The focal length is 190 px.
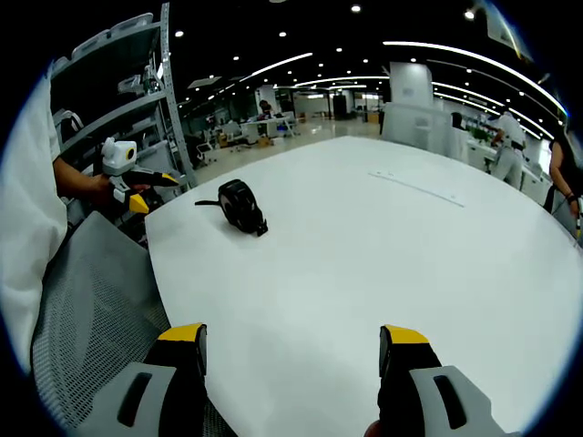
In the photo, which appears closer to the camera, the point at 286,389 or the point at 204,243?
the point at 286,389

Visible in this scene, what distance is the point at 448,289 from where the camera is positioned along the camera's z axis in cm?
17.9

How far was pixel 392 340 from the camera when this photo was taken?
3.22 inches

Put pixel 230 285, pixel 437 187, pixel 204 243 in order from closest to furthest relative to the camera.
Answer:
1. pixel 230 285
2. pixel 204 243
3. pixel 437 187

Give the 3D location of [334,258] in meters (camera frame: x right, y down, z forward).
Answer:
(0.054, 0.038, 0.255)

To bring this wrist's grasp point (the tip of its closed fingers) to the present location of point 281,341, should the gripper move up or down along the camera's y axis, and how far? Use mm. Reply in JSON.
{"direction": "down", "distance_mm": 50}

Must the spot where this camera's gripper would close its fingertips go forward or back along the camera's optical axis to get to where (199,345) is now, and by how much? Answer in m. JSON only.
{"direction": "back", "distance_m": 0.043}

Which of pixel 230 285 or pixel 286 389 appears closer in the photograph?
pixel 286 389

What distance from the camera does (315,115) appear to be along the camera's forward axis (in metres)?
5.408

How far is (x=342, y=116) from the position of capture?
5.231 m

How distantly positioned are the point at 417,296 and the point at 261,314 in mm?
183

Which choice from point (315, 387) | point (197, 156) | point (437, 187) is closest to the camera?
point (315, 387)

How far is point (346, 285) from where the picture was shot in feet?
0.711

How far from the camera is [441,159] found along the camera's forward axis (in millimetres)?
572

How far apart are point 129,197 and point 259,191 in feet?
1.047

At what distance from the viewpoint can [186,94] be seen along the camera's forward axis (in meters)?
4.176

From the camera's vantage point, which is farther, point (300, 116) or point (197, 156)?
point (300, 116)

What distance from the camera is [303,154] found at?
748 mm

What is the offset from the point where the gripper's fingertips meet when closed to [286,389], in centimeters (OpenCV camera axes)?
(-1.1, 8.1, 0.5)

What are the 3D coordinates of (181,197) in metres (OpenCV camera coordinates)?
(-0.394, -0.116, 0.586)

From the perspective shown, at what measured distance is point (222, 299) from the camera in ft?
0.718

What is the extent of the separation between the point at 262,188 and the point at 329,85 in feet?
21.403

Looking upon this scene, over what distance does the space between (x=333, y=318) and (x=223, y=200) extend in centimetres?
28.3

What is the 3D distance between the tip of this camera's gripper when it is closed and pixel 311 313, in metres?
0.076

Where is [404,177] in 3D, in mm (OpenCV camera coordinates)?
(295, -143, 447)

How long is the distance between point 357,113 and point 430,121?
5.437 metres

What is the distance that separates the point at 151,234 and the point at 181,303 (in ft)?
0.985
